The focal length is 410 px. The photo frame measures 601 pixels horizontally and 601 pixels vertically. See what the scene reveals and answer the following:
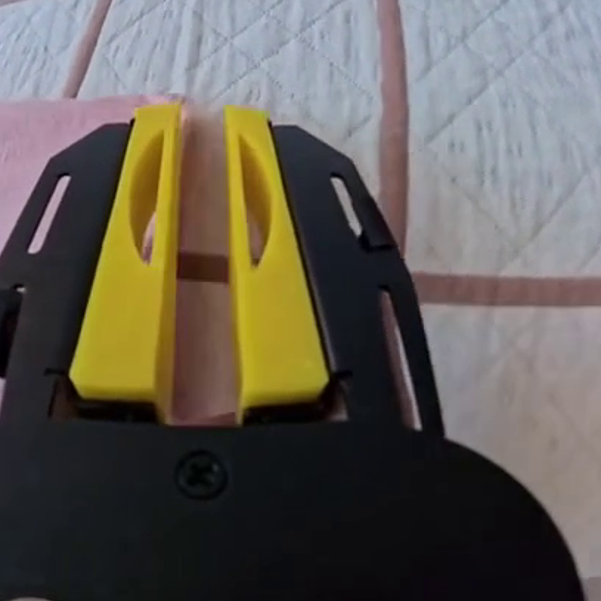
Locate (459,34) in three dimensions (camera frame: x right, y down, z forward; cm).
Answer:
(7.8, -11.1, 15.5)

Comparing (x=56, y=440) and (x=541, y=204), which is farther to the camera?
(x=541, y=204)

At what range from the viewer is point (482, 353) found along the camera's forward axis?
148 mm

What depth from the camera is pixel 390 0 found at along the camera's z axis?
0.523ft

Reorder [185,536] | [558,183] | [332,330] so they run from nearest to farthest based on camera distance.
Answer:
[185,536]
[332,330]
[558,183]

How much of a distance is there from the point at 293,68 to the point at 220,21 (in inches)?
1.96

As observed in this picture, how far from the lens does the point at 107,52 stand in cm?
17.2

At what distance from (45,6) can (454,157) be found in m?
0.259

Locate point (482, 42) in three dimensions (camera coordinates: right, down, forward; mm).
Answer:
(88, -106, 154)

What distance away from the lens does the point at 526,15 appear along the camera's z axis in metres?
0.153

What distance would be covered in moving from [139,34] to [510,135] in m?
0.186

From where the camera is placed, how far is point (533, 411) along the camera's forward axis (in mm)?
145

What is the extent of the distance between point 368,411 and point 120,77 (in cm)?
18.9

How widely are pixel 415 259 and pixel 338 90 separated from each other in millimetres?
76

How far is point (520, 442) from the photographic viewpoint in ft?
0.476

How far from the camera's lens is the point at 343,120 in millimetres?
157

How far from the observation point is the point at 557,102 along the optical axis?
14.9 cm

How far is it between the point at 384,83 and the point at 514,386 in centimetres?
12.9

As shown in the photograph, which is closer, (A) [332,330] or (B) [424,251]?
(A) [332,330]

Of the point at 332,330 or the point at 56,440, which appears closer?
the point at 56,440

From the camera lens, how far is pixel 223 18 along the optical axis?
167 mm

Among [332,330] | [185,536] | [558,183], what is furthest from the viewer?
[558,183]

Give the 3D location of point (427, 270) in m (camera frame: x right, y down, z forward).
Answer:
(0.046, -0.009, 0.151)
